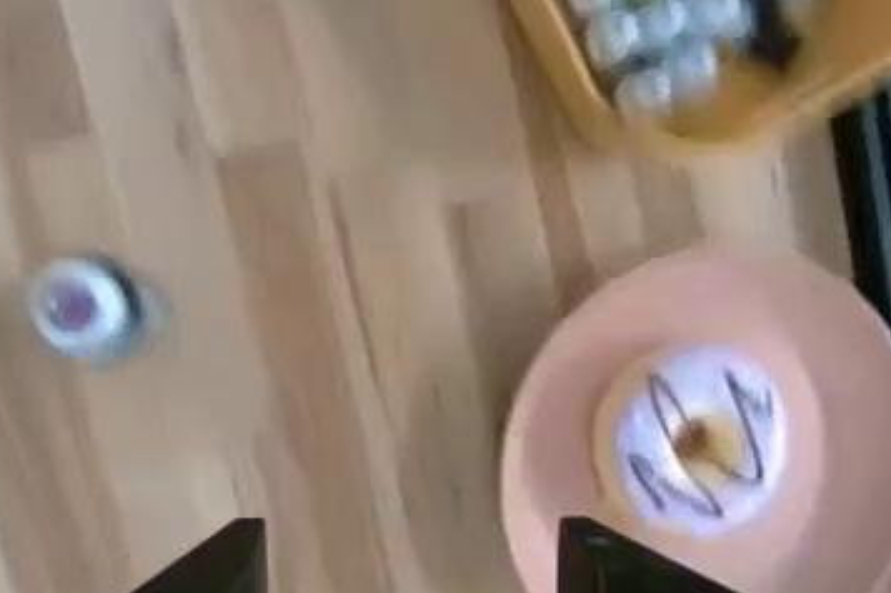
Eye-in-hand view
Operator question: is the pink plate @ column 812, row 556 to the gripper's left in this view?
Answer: no
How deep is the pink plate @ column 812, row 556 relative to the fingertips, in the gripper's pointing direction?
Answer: ~22.6 cm
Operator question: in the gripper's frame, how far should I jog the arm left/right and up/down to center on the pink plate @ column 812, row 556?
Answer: right: 20.4 cm; down: 13.7 cm
